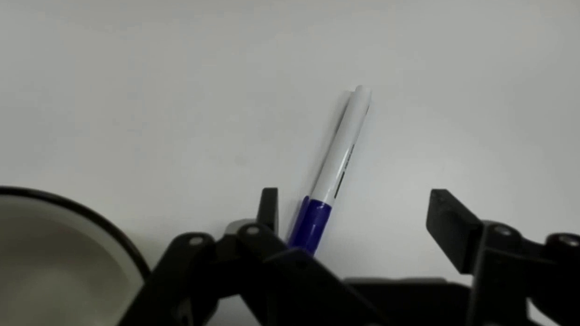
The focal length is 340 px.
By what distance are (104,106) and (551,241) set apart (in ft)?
0.715

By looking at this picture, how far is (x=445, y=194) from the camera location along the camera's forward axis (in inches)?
5.92

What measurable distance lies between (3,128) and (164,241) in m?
0.100

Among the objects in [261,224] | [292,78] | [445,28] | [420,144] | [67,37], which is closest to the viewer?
[261,224]

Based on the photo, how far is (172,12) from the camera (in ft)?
0.720

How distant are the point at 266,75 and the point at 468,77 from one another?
19.1 centimetres

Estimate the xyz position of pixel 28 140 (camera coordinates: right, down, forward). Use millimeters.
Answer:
(-137, -12, 180)

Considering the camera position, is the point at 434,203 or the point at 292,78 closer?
the point at 434,203

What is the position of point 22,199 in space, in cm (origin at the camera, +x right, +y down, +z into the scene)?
(-8.2, 1.1, 10.6)

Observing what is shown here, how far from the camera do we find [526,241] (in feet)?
0.373

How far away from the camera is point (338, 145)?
240mm

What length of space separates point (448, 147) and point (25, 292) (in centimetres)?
29.2

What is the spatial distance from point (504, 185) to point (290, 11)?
9.09 inches

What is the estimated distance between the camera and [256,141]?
224 millimetres

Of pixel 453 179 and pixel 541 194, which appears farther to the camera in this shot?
pixel 541 194

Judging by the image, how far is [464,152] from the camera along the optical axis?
0.941 feet

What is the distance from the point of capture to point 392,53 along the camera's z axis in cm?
27.9

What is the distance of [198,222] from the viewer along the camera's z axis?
0.202m

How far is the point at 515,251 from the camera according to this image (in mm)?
106

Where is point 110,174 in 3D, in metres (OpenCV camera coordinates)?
(-0.099, 0.007, 0.191)

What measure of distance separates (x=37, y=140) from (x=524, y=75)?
1.305 ft

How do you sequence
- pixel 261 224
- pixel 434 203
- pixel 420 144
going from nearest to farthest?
pixel 261 224
pixel 434 203
pixel 420 144

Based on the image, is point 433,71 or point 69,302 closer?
point 69,302
